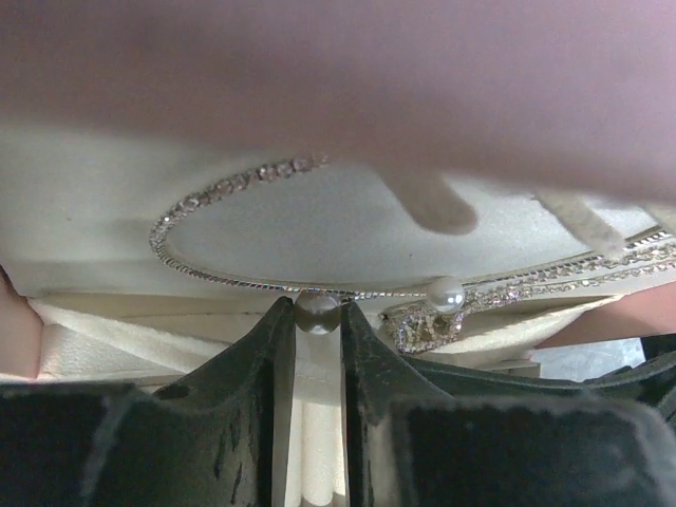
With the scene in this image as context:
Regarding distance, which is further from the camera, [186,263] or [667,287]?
[667,287]

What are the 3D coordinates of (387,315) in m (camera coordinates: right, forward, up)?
(0.018, 0.165, -0.022)

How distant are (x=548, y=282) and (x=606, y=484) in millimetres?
147

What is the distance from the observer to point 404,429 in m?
0.035

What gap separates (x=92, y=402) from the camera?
3.5cm

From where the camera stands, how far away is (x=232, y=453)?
0.062 meters

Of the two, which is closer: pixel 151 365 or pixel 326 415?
pixel 151 365

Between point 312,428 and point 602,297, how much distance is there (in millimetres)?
133

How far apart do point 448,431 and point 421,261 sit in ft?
0.350

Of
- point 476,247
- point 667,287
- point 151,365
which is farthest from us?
point 667,287

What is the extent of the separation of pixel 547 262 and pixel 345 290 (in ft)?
0.214

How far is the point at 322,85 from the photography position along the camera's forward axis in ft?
0.229

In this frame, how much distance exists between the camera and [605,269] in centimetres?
15.7

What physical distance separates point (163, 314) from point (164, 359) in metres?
0.019

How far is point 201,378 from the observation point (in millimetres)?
84

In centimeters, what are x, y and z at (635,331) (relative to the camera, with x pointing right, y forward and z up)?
(12.4, 18.8, -3.2)

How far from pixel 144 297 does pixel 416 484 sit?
126 mm

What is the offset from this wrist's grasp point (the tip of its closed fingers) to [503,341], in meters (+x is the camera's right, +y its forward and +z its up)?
(0.073, 0.037, -0.018)

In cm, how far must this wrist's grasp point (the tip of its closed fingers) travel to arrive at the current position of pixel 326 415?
7.1

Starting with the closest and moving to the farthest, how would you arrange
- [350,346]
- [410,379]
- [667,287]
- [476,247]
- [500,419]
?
[500,419] < [410,379] < [350,346] < [476,247] < [667,287]

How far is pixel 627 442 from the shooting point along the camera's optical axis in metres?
0.033

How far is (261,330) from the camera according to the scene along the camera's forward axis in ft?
0.367

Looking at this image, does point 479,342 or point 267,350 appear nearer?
point 267,350

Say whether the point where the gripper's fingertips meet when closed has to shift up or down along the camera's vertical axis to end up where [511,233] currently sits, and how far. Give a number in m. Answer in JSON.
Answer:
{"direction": "up", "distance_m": 0.024}

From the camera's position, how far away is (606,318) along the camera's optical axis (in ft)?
0.637

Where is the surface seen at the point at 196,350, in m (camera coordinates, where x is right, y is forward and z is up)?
(-0.046, 0.149, -0.032)

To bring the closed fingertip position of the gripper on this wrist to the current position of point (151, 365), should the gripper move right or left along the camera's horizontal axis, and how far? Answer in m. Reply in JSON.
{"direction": "left", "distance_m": 0.058}
